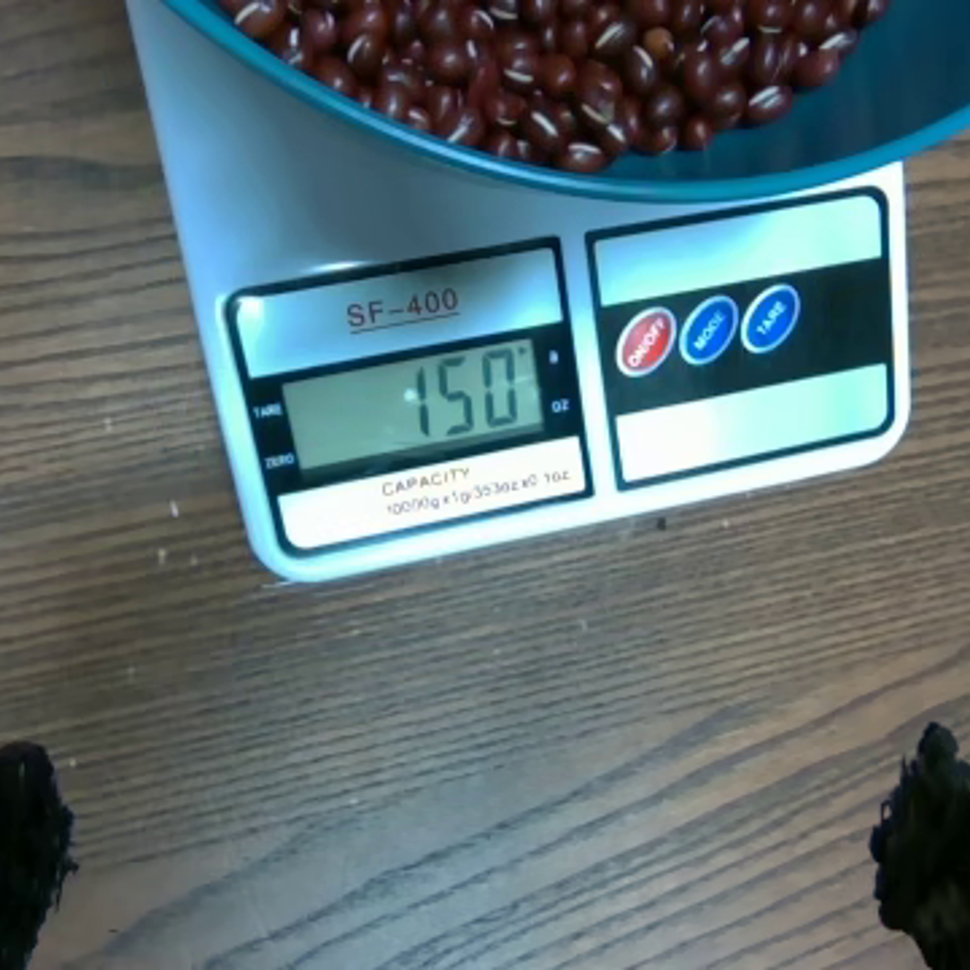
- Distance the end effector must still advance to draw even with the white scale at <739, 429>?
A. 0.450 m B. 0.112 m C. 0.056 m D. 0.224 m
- B. 0.112 m
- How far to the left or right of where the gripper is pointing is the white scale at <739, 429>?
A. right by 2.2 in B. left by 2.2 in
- A. right by 2.2 in
